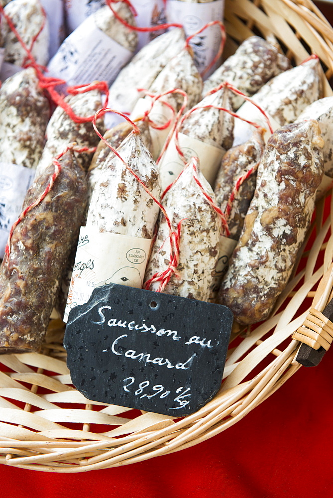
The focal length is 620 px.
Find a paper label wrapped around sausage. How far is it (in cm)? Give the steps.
Pixel: (105, 263)
Edges: (68, 291), (147, 238)
Size in the image = √((147 − 68)² + (291 − 238)²) = 95 px
True size ≈ 6.7 cm
Depth = focal length × true size ÷ size in the image = 620 × 6.7 ÷ 95 = 43.7 cm
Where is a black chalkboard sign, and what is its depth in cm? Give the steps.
Pixel: (147, 349)
Edges: (63, 340), (225, 358)
Size in the image = √((225 − 63)² + (358 − 340)²) = 163 px
True size ≈ 11.2 cm
Depth = focal length × true size ÷ size in the image = 620 × 11.2 ÷ 163 = 42.6 cm
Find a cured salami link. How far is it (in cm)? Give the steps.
Pixel: (274, 222)
Edges: (241, 322), (310, 120)
Size in the image = √((310 − 241)² + (322 − 120)²) = 213 px
True size ≈ 15.7 cm
Depth = focal length × true size ÷ size in the image = 620 × 15.7 ÷ 213 = 45.7 cm
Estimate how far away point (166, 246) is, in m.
0.45
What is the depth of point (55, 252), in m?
0.46
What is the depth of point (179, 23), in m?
0.59
